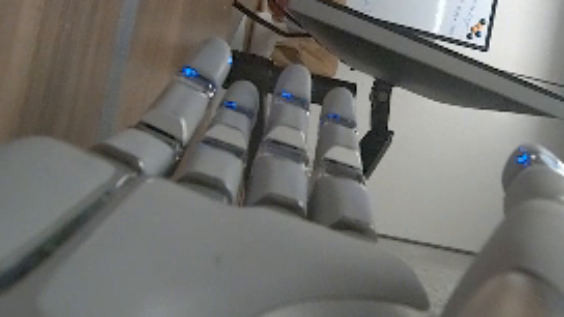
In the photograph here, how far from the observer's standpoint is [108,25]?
0.787 feet

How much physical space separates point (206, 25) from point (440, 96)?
12.35 inches

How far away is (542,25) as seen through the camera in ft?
7.001

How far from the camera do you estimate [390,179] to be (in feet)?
7.398

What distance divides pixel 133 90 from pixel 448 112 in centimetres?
210.8

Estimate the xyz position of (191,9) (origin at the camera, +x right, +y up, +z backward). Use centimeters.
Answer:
(-6.7, 10.8, -36.4)

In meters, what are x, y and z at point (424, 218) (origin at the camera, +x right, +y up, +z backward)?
(0.719, -0.276, -2.259)

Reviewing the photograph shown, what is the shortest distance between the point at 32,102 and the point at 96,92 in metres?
0.049

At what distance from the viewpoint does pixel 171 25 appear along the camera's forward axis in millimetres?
329

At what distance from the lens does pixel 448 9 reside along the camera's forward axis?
6.270 ft

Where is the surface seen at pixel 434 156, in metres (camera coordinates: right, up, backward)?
(0.767, 0.009, -2.214)

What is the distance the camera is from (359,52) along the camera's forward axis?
543mm

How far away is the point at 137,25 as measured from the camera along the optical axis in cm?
27.4

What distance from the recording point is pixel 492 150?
217.5cm

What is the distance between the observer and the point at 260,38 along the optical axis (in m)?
0.965
